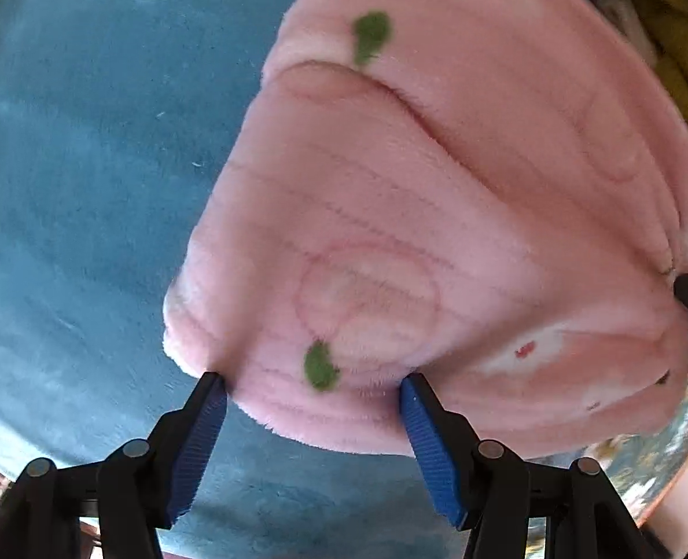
Need depth of the blue blanket at <83, 155> from the camera.
0.123 m.
Camera-to-pink fleece garment at <448, 179> range?
0.106 m.
Depth of pixel <306, 126> from the viewer?
0.100 m.
What's the as-the-crow-flies distance from pixel <306, 126> to the pink fleece garment at <448, 179>?
0.047 m.
camera to pixel <493, 304> distance pls
0.120 m.
